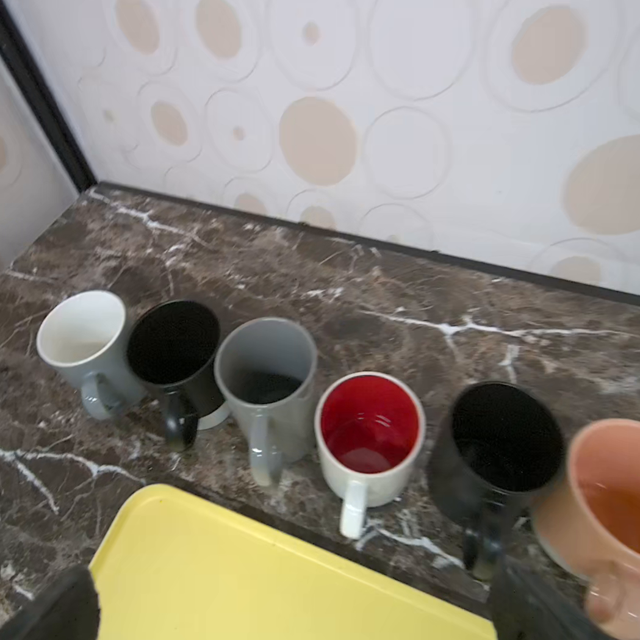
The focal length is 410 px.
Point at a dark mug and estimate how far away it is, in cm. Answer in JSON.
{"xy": [498, 454], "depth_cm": 36.4}
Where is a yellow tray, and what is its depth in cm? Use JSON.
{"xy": [254, 627], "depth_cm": 32.0}
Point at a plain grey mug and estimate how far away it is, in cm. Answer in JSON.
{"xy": [266, 358], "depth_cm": 36.7}
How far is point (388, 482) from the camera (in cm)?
30.7
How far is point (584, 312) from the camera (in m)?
0.45
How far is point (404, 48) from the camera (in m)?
0.41
